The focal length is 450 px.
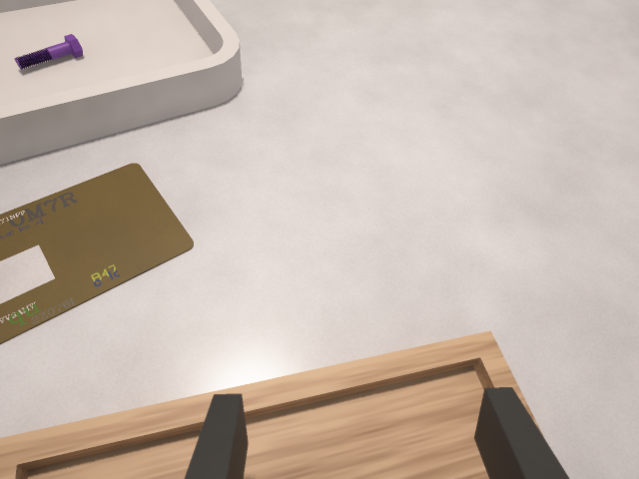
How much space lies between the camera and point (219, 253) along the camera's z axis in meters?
0.173

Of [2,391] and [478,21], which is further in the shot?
[478,21]

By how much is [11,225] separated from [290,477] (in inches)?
5.45

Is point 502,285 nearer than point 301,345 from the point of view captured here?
No

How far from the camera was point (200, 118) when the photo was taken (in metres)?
0.218

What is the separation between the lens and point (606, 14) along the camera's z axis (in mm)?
318

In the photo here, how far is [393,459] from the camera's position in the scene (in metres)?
0.133

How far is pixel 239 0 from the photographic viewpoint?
286 mm

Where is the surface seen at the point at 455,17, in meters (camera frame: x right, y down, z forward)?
(0.090, -0.146, 0.297)

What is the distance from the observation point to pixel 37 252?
166 mm

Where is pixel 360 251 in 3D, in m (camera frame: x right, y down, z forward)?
(0.016, 0.005, 0.179)

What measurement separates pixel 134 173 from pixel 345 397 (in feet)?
0.419

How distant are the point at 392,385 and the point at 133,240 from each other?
0.358 feet

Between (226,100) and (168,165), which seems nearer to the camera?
(168,165)

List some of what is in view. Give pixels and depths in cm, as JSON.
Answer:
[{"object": "tray", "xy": [108, 56], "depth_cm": 23.5}, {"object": "card", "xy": [82, 245], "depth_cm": 16.9}, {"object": "bolt", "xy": [51, 53], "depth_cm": 22.2}]

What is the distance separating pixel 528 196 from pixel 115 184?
182mm

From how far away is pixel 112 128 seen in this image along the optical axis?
20.4cm

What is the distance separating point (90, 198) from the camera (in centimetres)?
18.3
